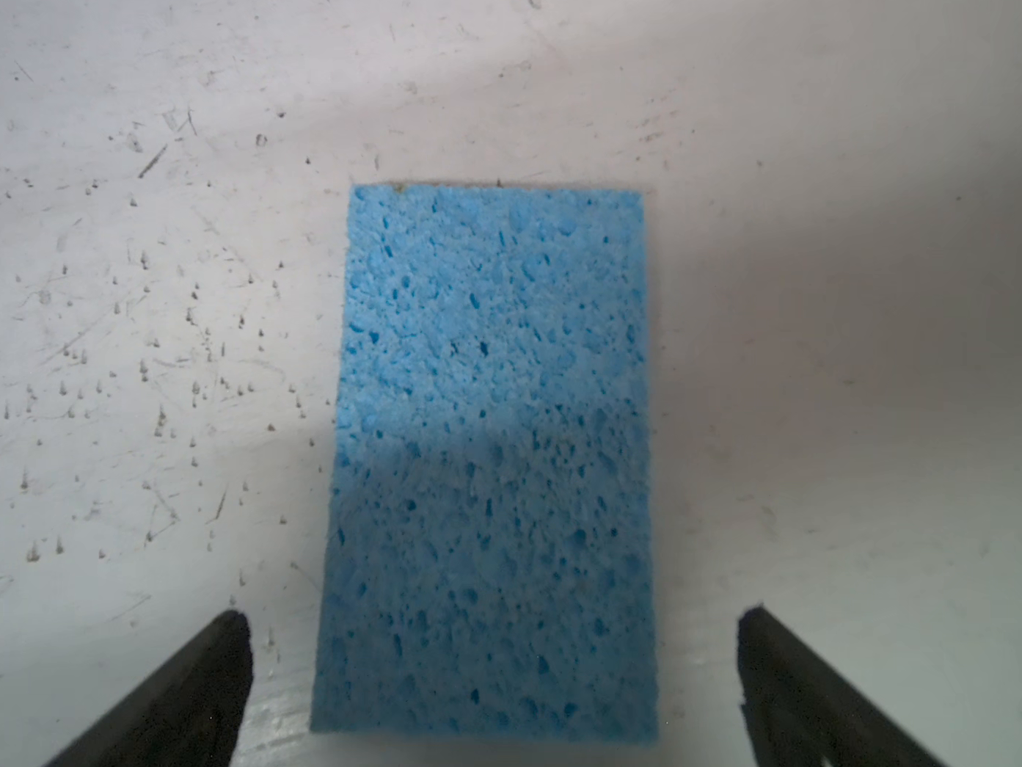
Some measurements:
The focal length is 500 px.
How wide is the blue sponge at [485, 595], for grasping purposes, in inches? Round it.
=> Somewhere near 3 in.
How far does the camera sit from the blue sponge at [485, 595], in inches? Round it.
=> It's 4 in away.
